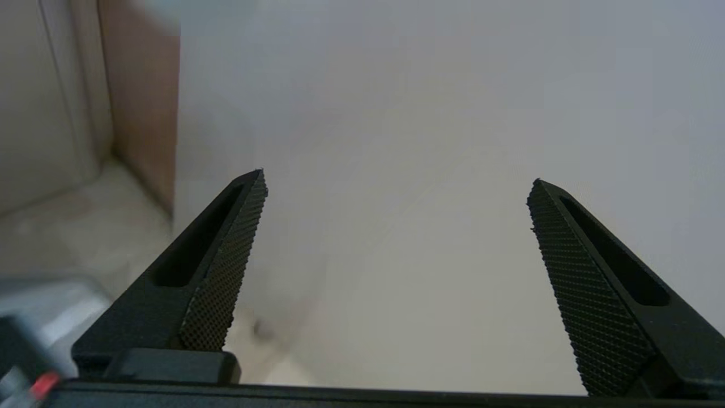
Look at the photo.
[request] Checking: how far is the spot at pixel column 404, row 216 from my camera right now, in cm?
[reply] ~44.2 centimetres
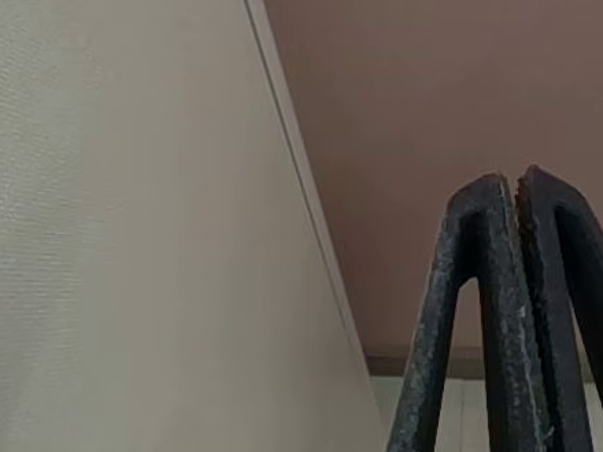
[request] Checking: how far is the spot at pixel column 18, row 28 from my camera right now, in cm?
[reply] ~26.8 centimetres
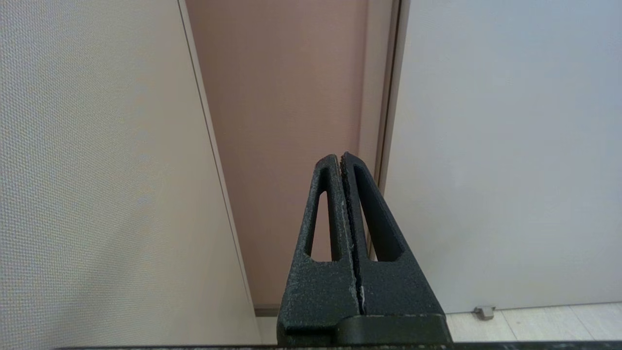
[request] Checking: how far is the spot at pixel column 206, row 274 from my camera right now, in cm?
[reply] ~42.9 centimetres
